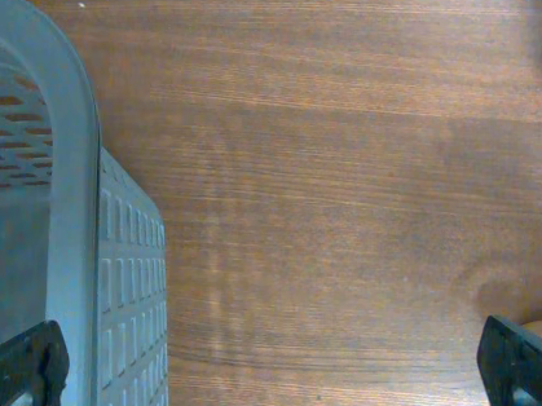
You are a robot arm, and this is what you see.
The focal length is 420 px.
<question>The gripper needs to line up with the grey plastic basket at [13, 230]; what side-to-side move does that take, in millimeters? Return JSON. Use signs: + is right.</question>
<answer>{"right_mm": -271}</answer>
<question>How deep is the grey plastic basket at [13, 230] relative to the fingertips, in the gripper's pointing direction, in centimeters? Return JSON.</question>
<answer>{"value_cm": 29.8}</answer>
